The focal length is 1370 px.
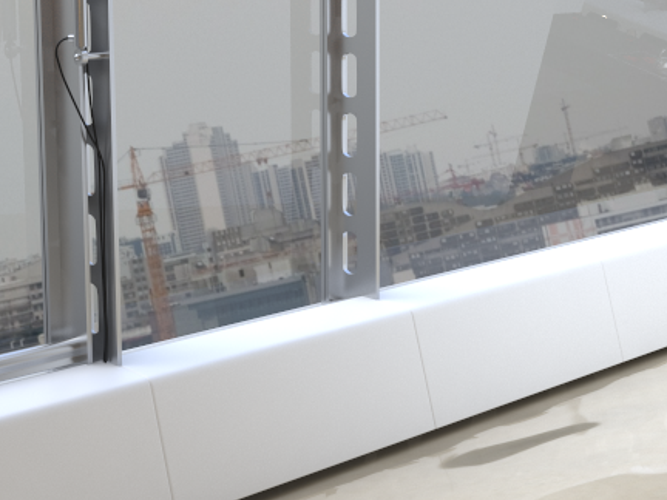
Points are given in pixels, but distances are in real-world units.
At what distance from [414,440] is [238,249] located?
4.20 feet

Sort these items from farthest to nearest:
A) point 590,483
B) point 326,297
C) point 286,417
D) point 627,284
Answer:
point 627,284 → point 326,297 → point 286,417 → point 590,483

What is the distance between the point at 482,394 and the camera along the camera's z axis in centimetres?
688

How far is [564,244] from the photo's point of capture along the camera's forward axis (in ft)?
26.9

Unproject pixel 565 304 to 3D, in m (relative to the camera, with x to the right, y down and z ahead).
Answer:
(1.25, 0.29, 7.40)

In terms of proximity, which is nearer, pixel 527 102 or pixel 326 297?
pixel 326 297

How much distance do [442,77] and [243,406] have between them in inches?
92.4

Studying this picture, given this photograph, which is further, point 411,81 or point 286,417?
point 411,81

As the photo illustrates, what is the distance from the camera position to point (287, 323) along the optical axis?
637cm

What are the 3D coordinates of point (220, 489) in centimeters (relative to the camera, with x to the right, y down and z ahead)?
(-47, 99, 576)

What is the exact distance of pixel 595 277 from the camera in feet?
24.9

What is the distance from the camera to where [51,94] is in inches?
221

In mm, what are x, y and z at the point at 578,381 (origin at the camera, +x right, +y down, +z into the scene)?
(1348, 722, 7646)

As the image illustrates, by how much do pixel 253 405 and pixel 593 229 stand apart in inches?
130

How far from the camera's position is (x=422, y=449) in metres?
6.45

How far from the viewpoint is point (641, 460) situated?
17.1 ft

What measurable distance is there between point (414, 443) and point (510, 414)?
0.60 metres

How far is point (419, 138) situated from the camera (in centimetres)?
727

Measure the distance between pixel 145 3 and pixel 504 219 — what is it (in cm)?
280

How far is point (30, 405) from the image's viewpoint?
17.3ft

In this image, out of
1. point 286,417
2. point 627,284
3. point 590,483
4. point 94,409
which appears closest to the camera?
point 590,483

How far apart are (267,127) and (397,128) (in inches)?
35.4
